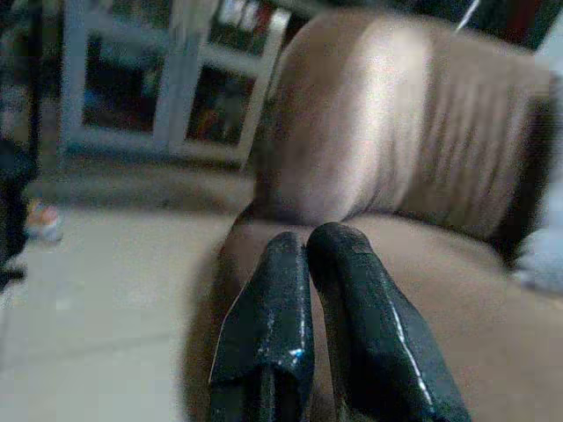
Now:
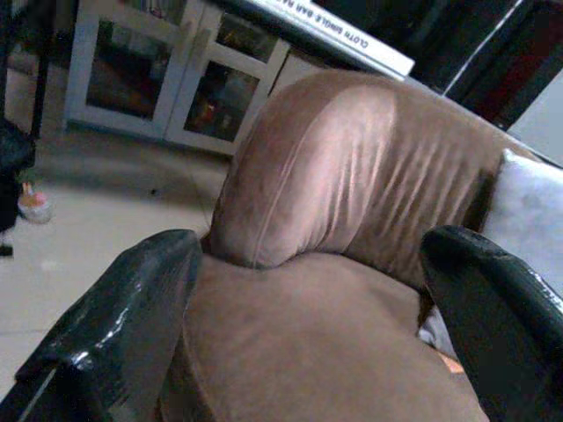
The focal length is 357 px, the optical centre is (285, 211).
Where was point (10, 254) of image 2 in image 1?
[22, 278]
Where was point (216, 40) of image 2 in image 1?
[208, 43]
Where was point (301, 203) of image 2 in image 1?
[357, 138]
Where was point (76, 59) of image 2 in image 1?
[67, 79]
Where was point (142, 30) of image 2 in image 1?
[132, 40]
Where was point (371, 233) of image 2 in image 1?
[424, 183]
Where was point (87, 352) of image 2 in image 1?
on the gripper
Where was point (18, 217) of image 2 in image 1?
[26, 242]
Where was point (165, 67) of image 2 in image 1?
[159, 77]
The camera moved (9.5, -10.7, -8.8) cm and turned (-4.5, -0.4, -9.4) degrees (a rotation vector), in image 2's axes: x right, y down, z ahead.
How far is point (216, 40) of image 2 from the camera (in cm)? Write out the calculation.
In image 1: (208, 43)
Lens distortion: small
With the camera's turn undone = (208, 43) rotated by (4.5, 0.4, 9.4) degrees = (239, -3)
Shift in y = -3 - 40 = -43 px
Pixels from centre = -3 - 211 = -214 px
Depth = (focal length × move down - pixels from centre × move ahead) / shift = (357 × (-10.7) - (-214) × (-8.8)) / (-43) = (-3819.9 - 1883.2) / (-43) = -5703.1 / (-43) = 132.6 cm
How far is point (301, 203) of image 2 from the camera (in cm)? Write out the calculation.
In image 1: (357, 138)
Lens distortion: small
With the camera's turn undone = (357, 138) rotated by (4.5, 0.4, 9.4) degrees = (374, 122)
Shift in y = 122 - 203 = -81 px
Pixels from centre = 122 - 211 = -89 px
Depth = (focal length × move down - pixels from centre × move ahead) / shift = (357 × (-10.7) - (-89) × (-8.8)) / (-81) = (-3819.9 - 783.2) / (-81) = -4603.1 / (-81) = 56.8 cm
